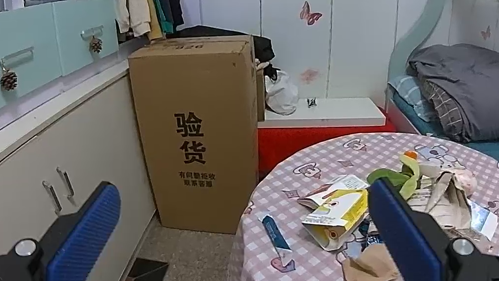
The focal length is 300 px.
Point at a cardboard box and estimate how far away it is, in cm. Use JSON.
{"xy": [195, 89], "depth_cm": 105.0}
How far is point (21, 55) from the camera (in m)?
0.65
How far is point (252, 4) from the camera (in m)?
1.61
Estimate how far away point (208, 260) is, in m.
1.13
